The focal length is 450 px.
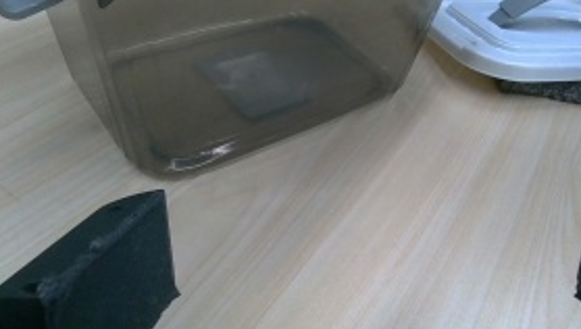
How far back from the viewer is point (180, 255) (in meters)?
0.22

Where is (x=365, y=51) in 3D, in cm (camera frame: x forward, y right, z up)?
(25.8, 4.3, 6.5)

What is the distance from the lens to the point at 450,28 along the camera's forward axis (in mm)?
358

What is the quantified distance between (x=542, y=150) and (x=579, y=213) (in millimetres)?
55

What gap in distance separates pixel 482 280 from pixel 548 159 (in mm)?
122

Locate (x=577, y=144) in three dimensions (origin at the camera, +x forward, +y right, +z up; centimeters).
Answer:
(30.5, 20.7, 1.4)

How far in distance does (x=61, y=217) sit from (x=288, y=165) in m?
0.12

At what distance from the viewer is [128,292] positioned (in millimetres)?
78

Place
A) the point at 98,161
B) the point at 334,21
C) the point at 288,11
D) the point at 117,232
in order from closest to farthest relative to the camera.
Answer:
the point at 117,232 < the point at 288,11 < the point at 334,21 < the point at 98,161

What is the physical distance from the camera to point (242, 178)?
0.25 meters

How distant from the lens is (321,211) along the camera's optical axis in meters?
0.24

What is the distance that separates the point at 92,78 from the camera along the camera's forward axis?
0.737 feet

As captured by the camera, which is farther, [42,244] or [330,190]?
[330,190]

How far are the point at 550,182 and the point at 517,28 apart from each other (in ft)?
0.54

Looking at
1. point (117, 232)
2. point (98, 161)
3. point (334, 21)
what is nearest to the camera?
point (117, 232)

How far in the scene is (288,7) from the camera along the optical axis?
200mm

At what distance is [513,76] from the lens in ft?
1.06

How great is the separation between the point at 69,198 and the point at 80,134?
0.05 metres

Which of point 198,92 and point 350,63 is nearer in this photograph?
point 198,92

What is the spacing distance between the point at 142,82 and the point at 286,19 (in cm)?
6.7

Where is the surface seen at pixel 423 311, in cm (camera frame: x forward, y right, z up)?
(20.5, 6.3, -6.9)

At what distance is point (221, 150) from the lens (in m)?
0.25

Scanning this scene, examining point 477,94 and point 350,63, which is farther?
point 477,94
